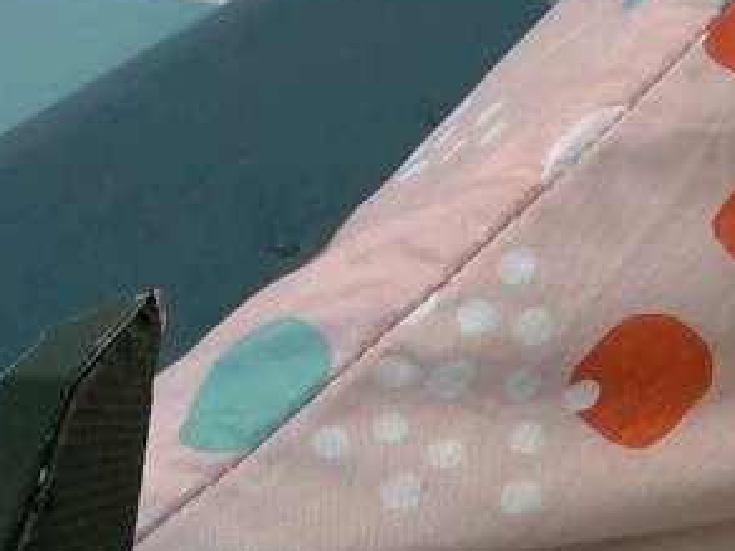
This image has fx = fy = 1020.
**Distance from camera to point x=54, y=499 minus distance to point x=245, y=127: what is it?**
-76 cm

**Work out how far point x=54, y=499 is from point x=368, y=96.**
83 cm

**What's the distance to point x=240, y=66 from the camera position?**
85 cm

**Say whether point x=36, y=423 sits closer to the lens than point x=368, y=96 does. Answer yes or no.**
yes

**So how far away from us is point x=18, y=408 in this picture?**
9 cm

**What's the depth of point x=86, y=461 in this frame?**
9 cm

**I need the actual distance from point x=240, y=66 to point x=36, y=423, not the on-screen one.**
79 cm

